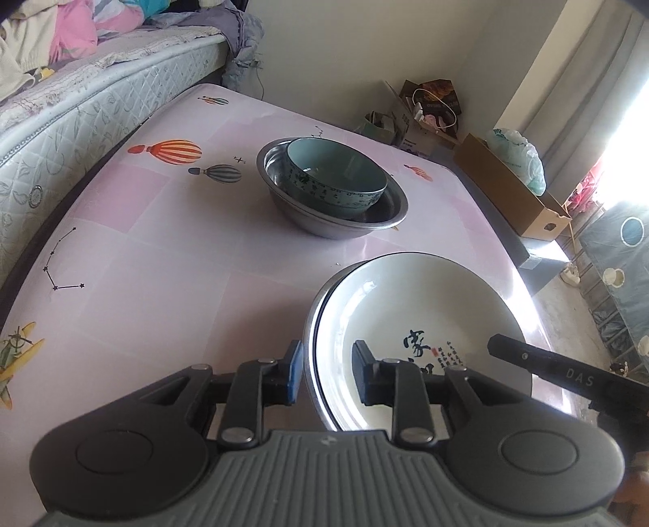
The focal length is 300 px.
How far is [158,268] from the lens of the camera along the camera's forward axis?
0.218 metres

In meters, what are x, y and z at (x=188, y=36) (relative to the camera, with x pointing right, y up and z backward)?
(-0.494, 0.852, -0.732)

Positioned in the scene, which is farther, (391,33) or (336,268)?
(391,33)

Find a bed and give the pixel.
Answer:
(81, 101)

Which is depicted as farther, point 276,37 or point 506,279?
point 276,37

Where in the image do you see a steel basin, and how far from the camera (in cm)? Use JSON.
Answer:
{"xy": [389, 221], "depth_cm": 29.0}

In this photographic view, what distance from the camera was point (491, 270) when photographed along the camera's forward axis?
394mm

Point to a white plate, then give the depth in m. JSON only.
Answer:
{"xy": [405, 307], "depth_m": 0.214}

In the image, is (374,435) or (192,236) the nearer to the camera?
(374,435)

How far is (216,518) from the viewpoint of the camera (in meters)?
0.036

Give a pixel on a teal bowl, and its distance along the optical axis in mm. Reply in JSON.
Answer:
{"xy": [336, 174], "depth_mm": 350}

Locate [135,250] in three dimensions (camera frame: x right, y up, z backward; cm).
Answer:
(-16.2, 2.2, -21.9)

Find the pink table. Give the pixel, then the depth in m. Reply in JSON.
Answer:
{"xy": [162, 264], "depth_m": 0.222}

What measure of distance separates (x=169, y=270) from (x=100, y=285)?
0.061 metres

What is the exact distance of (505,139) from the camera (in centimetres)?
82.9

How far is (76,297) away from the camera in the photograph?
171 mm

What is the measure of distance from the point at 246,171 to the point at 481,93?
1519mm

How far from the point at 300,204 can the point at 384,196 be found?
0.381ft

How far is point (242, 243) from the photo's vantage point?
26.8 cm

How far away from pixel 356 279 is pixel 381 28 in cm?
178.6

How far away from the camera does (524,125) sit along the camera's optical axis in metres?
1.110

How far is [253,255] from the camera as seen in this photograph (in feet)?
0.864
